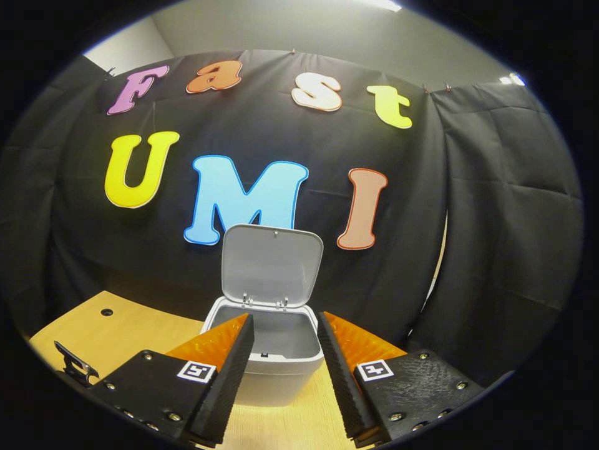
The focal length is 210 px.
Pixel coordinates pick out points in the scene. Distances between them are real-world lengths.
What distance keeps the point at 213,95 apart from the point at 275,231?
594mm

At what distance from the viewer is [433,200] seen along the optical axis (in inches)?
24.02

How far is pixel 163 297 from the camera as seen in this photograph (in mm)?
544

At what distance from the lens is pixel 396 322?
2.131 feet

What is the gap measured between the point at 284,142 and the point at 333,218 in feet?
0.97

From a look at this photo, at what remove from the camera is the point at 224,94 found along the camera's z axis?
506 mm

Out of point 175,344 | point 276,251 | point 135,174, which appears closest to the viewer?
point 276,251

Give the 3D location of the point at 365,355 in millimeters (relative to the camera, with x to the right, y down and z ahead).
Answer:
(37, 77, 79)

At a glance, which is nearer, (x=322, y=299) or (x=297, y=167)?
(x=297, y=167)

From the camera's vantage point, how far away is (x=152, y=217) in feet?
1.64

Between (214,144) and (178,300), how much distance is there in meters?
0.60

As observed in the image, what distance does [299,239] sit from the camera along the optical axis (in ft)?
1.18

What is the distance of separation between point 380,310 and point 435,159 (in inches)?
27.24

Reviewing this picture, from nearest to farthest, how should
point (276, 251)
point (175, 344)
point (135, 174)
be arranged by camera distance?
point (276, 251) < point (175, 344) < point (135, 174)

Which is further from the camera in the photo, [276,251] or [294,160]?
[294,160]

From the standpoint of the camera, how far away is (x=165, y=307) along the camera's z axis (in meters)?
0.55

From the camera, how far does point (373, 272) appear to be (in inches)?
25.56

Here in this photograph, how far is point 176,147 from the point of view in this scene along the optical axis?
487mm

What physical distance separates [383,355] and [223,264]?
1.107 feet

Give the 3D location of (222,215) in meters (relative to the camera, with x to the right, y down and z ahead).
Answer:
(-0.212, -0.029, 0.522)

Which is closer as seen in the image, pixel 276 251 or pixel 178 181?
pixel 276 251

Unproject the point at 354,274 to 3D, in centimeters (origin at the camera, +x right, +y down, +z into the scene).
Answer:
(18.6, 18.7, 63.7)

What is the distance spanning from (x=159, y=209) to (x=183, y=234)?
0.12m
